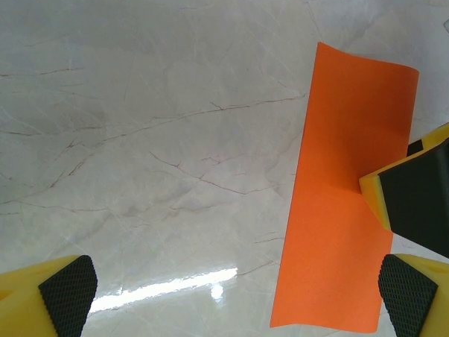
[INFO] TCP approach offset of the orange sheet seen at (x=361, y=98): 14.2 centimeters
[INFO] side offset from the jaws to the orange sheet: right: 9.3 centimeters
